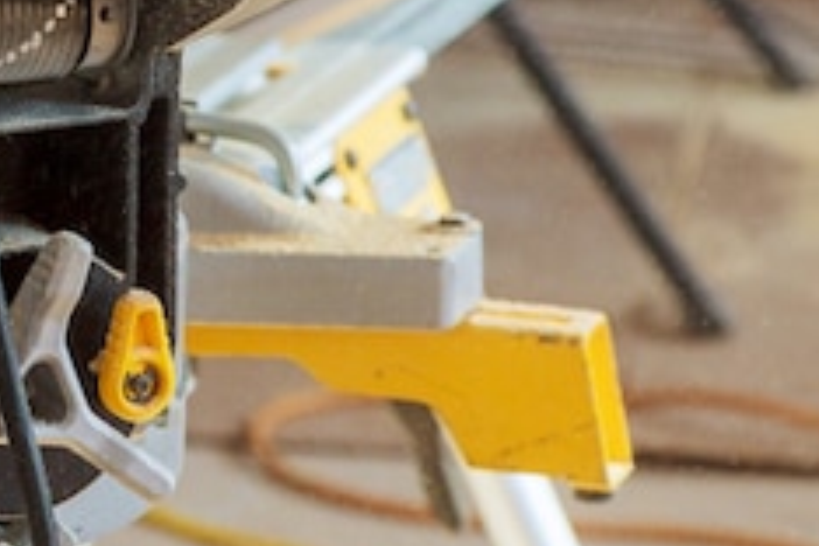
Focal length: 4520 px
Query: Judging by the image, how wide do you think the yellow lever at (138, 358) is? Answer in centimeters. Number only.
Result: 2.6
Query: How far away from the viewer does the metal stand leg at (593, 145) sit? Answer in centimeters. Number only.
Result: 376.1
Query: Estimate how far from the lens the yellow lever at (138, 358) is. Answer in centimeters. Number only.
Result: 156.6
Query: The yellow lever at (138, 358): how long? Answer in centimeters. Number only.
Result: 4.6
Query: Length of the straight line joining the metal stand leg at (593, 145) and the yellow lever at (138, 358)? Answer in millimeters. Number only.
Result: 2263
